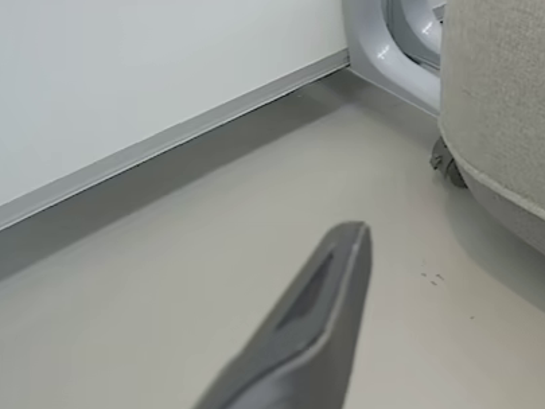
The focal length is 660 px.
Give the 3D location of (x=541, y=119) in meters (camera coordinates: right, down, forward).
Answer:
(0.164, -0.055, 0.386)

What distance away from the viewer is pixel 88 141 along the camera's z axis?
60.5 cm

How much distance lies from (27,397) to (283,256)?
0.214m

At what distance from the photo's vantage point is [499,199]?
468 mm

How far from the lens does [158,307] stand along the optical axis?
58.8 centimetres

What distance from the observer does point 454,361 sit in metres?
0.490

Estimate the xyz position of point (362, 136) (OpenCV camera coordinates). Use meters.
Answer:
(0.096, -0.074, 0.718)

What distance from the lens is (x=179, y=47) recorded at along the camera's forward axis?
60.8 cm

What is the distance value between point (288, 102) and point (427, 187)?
21.7 cm

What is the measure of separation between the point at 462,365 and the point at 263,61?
13.63 inches

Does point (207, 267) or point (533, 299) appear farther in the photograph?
point (207, 267)

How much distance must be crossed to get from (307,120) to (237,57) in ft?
0.440

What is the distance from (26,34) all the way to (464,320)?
0.387 m

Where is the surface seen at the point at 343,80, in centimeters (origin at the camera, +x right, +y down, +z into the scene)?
(8.5, -15.0, 80.1)

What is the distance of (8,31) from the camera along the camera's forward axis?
530mm

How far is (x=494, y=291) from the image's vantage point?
53.1cm

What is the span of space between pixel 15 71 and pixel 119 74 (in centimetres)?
7.5

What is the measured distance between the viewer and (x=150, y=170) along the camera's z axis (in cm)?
73.0

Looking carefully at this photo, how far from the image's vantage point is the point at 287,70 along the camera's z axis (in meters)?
0.682

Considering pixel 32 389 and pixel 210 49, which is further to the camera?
pixel 210 49
